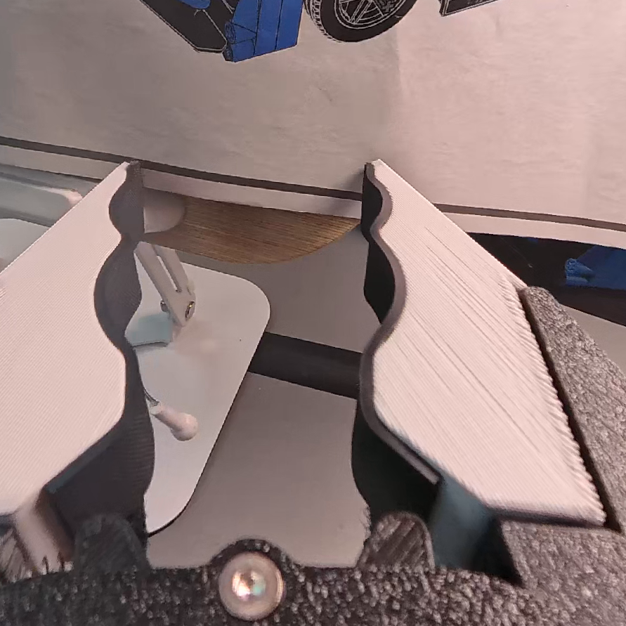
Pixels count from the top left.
Figure out the depth difference between the point at (302, 116) and the closer point at (422, 577)
1. 164 mm
2. 81 mm
3. 330 mm
4. 40 mm
2.

Figure out the depth difference between the point at (102, 66) and the closer point at (374, 276)
1. 194 mm
2. 27 mm
3. 52 mm
4. 100 mm
2.

Find the distance between the point at (399, 287) and the camera.
1. 62 mm
2. 96 mm
2.

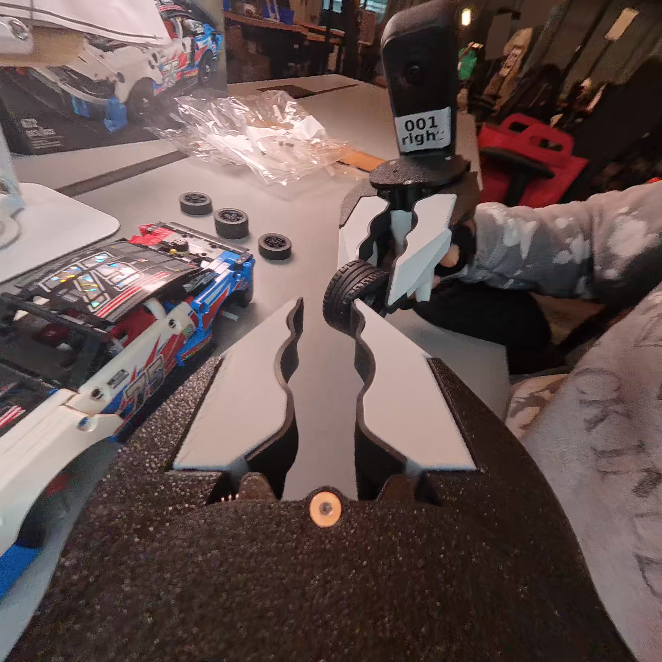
Figure out the depth difference between the printed box seen at (107, 71) and the closer point at (365, 327)
1. 316 mm
2. 153 mm
1.

Figure out the depth difference between the point at (592, 32) and the closer point at (556, 138)
1. 547 mm
2. 2466 mm
3. 1162 mm
2.

Find the distance between the point at (610, 186) and the camera.
1. 3837 mm
2. 2262 mm
2.

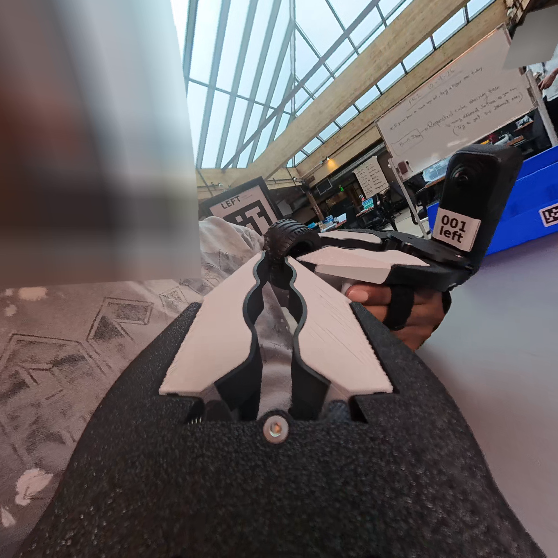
Figure out the depth difference between the bin seen at (528, 205) and the closer point at (484, 201)
1. 330 mm
2. 183 mm
2.

Find the distance between the whiteboard seen at (452, 99) and the camera.
1. 1278 mm
2. 1822 mm
2.

